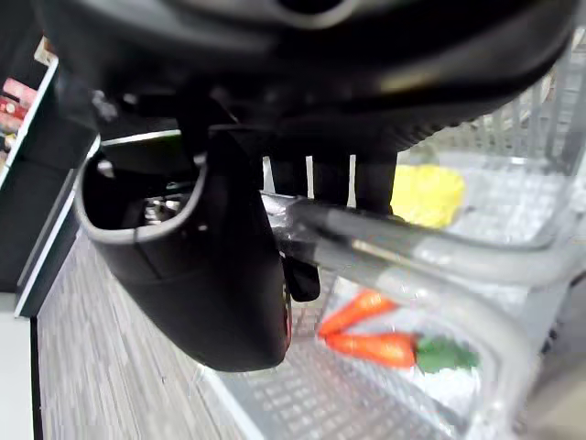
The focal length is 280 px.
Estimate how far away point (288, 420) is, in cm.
26.5
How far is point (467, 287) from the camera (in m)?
0.086
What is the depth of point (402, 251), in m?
0.091
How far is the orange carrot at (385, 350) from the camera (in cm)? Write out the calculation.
True span: about 9.4 cm
Edge pixels: (335, 350), (414, 350)
Span in the image = 414 - 335 = 79 px
Depth = focal length * true span / span in the image = 280 * 9.4 / 79 = 33.3 cm
